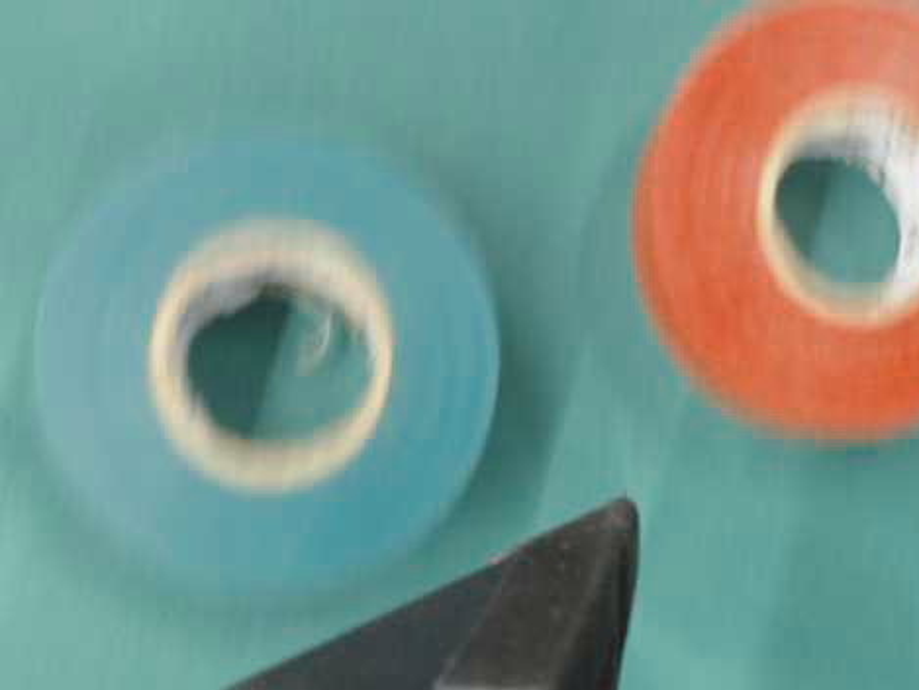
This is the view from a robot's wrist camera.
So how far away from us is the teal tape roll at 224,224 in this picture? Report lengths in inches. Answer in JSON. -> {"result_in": 7.9}
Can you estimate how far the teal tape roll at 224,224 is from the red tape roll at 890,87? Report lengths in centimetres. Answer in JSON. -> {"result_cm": 11.6}
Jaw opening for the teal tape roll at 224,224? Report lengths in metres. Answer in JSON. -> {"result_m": 0.071}
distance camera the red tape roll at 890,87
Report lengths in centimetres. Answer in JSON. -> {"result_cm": 22.3}
